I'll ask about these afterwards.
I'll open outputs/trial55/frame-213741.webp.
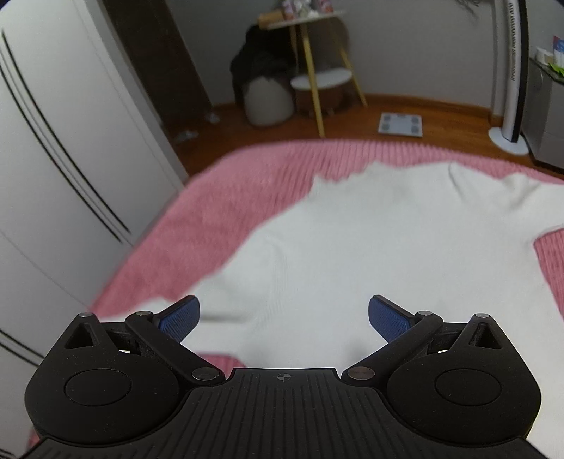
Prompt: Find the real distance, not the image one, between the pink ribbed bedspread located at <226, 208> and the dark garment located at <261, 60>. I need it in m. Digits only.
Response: 1.34

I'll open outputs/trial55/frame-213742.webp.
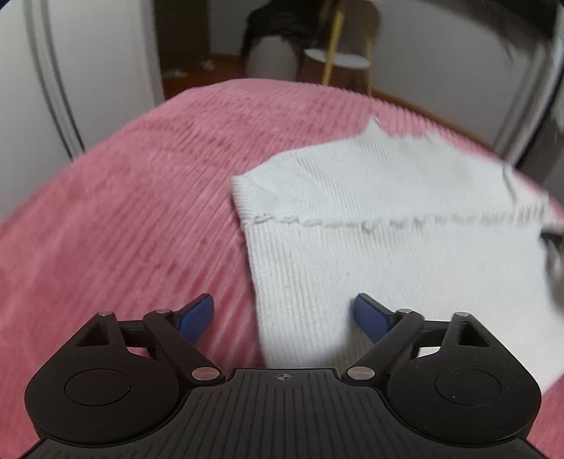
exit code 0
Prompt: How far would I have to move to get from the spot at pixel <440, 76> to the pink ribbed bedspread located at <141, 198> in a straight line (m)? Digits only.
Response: 1.73

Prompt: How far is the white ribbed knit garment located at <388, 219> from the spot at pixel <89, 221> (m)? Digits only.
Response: 0.29

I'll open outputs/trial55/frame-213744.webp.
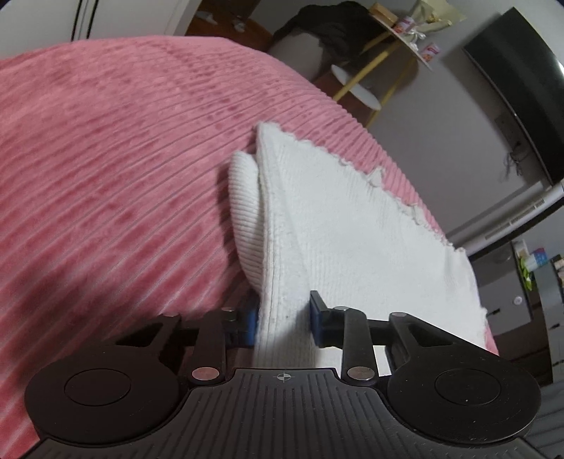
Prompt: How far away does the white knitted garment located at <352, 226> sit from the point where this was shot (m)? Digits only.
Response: 0.23

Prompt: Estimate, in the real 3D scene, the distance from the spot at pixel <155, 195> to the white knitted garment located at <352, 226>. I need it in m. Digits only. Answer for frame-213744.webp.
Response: 0.16

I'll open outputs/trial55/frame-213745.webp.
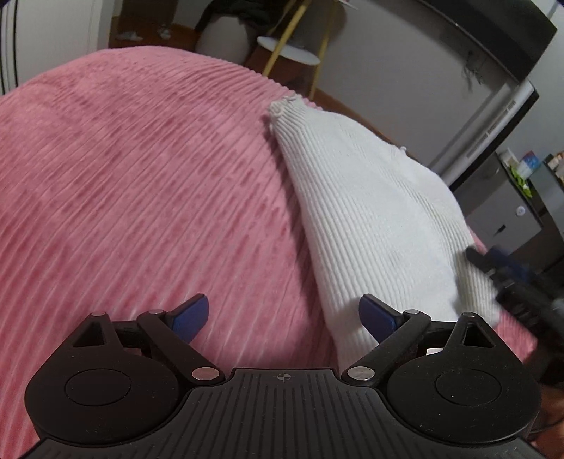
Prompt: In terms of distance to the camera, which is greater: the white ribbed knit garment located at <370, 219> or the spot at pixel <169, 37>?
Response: spot at pixel <169, 37>

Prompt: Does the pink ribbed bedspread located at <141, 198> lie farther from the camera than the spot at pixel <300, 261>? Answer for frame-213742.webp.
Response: yes

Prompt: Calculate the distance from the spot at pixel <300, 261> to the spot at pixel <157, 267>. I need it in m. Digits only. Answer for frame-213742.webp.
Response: 0.11

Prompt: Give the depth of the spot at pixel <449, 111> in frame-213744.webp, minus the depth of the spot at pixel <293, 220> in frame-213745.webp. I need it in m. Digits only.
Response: 1.02

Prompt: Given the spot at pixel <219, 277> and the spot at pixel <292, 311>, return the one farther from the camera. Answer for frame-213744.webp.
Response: spot at pixel <219, 277>

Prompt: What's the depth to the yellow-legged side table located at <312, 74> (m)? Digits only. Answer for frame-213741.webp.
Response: 1.23

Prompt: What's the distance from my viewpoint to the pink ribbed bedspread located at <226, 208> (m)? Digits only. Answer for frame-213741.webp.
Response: 0.48

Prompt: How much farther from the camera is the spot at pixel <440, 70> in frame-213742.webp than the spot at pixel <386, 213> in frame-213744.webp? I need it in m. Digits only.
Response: 0.87

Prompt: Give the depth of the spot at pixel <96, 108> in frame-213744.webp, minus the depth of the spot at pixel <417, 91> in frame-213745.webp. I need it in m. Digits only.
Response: -1.10

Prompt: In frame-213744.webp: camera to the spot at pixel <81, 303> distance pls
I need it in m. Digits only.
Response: 0.11

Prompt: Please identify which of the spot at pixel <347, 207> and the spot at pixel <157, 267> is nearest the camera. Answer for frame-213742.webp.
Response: spot at pixel <157, 267>

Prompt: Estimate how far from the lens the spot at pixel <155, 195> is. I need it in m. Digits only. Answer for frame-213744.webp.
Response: 0.16

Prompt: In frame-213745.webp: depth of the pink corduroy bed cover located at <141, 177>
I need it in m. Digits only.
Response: 0.19

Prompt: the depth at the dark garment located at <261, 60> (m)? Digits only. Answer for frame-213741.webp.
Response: 1.36

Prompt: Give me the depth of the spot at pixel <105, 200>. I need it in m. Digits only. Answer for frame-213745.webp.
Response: 0.17

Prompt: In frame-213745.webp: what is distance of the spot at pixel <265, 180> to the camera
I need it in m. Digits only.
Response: 0.24

